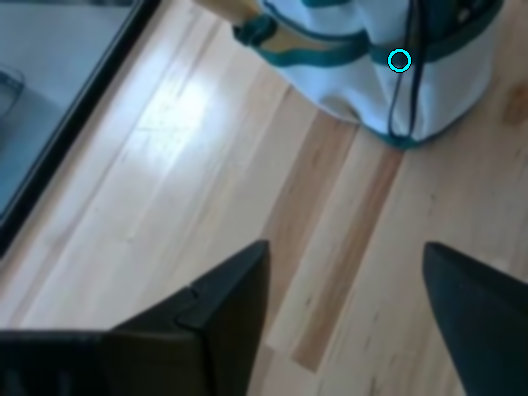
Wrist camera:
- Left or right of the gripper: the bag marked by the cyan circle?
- Right.
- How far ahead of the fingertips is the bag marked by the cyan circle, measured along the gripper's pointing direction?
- 4.1 inches.
